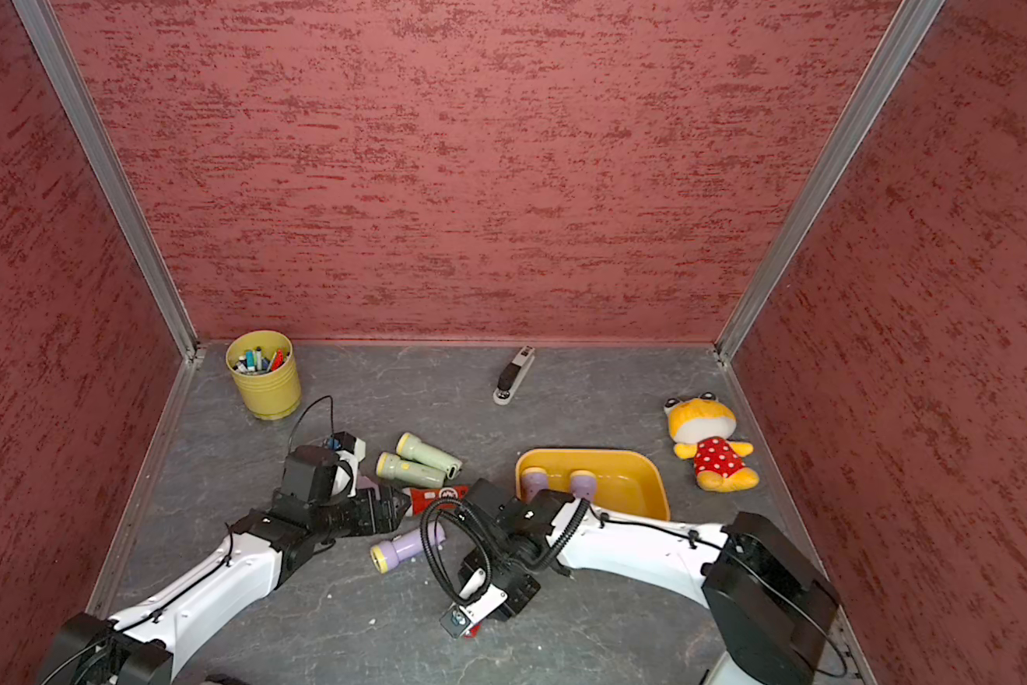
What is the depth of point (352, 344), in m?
1.248
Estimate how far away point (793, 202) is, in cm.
100.4
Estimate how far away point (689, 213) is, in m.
1.021
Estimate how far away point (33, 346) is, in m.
0.786
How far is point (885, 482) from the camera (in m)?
0.843
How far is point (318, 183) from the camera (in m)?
0.969
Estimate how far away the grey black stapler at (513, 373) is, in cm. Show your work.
Physical size ≈ 14.3 cm
Endpoints: (498, 403), (528, 343)
Apparent size = √((528 − 498)² + (403 − 343)²) = 67 px
Focal length ≈ 560 px
Distance from the camera = focal length × physical size ÷ apparent size = 560 × 14.3 ÷ 67 = 119.5 cm
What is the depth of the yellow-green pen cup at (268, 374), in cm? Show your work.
Physical size ≈ 17.7 cm
Endpoints: (247, 331), (290, 418)
Apparent size = √((290 − 247)² + (418 − 331)²) = 97 px
Distance from the camera = focal length × physical size ÷ apparent size = 560 × 17.7 ÷ 97 = 102.2 cm
